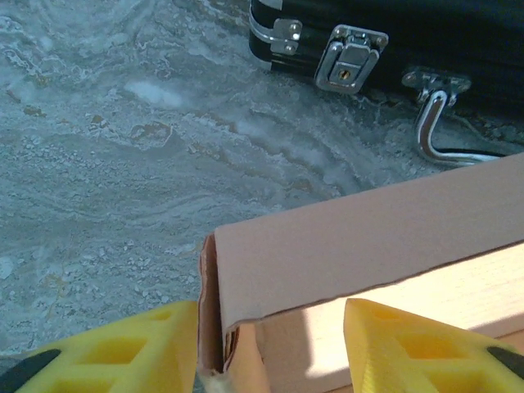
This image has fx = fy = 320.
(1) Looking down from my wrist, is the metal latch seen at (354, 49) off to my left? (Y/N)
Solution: N
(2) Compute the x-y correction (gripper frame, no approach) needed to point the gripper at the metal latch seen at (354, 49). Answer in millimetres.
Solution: right 39 mm / up 70 mm
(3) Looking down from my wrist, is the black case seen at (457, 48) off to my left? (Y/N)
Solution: N
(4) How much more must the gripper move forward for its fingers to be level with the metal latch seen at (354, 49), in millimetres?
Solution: about 97 mm
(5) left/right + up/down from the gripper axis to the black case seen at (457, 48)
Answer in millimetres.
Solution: right 88 mm / up 70 mm
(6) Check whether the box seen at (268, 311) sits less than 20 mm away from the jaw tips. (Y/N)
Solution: N
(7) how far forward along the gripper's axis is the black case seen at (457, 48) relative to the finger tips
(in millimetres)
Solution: about 98 mm
